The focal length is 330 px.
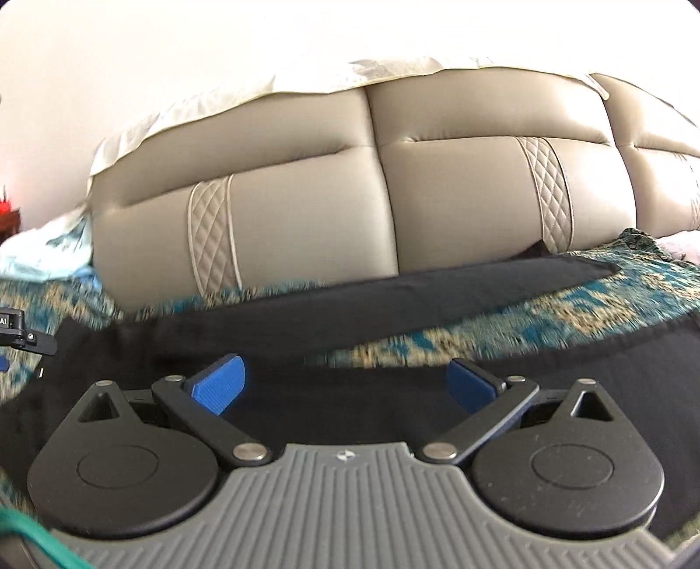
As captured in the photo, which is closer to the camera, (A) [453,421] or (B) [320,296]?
(A) [453,421]

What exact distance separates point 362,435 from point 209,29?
0.913m

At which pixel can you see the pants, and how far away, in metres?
[350,314], 0.405 metres

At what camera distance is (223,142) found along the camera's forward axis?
0.587m

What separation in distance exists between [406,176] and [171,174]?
49.1cm

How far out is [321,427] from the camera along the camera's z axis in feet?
0.761

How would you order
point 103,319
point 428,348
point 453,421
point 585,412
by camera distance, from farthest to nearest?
point 103,319
point 428,348
point 453,421
point 585,412

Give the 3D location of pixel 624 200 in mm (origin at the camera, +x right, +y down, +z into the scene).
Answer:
(662, -194, 556)

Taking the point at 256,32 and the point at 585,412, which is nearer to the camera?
the point at 585,412

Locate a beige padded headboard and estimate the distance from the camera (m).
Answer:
(306, 197), 0.579 m

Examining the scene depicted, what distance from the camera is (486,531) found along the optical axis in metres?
0.035

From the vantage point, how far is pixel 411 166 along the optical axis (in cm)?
59.0

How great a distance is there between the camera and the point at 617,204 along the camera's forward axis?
0.554 m

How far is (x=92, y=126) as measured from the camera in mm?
665

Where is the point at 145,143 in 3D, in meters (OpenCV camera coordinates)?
(-0.456, -0.308, 0.578)

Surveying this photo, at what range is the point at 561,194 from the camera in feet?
1.802

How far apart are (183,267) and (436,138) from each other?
1.852 feet

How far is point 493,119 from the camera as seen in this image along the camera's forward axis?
0.575 metres

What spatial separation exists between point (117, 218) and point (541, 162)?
93.4 cm
